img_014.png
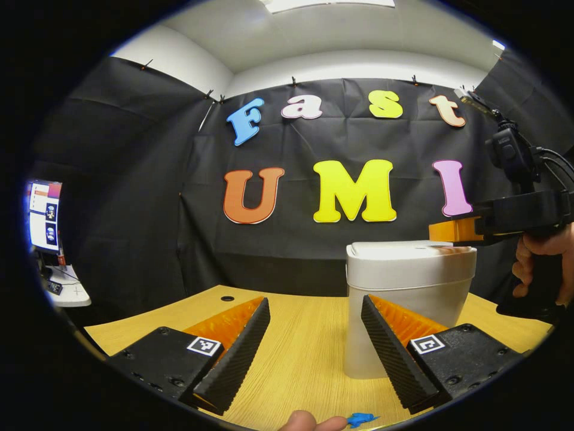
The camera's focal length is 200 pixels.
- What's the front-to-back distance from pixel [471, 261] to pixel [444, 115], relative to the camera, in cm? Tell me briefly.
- Looks like 45.7 cm.
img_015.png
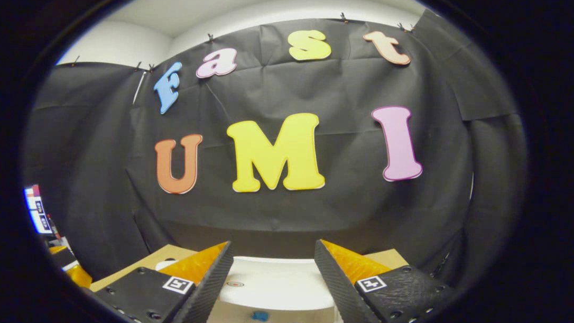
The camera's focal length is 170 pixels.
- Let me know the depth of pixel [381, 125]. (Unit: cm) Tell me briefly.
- 53.5 cm.
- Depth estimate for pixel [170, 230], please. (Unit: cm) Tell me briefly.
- Close to 67.9 cm.
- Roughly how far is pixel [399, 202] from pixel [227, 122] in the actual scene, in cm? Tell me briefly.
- approx 76.9 cm
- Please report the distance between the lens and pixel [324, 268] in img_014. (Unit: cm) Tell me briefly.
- The depth is 68.6 cm.
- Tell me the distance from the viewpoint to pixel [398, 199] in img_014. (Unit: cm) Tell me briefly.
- The camera is 65.7 cm from pixel [398, 199] in img_014.
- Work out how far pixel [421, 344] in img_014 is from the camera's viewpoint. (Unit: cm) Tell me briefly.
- Somewhere near 5.3 cm.
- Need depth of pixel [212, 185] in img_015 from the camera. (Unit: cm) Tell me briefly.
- Around 65.2 cm.
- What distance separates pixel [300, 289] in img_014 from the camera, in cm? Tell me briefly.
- That's 70.7 cm.
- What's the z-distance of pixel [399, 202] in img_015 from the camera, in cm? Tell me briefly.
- Roughly 52.1 cm.
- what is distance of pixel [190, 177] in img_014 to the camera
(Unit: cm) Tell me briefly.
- Somewhere near 87.3 cm.
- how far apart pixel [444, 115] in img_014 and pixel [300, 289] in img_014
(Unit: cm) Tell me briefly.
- I'd say 122.1 cm.
